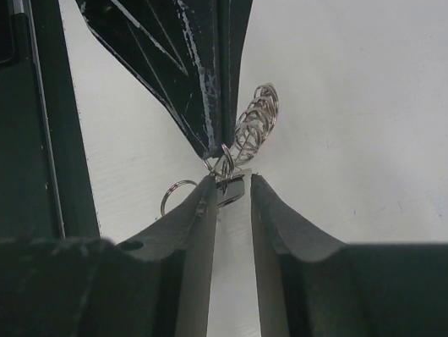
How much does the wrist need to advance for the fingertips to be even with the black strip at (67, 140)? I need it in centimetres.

12.4

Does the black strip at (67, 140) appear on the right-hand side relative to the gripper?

No

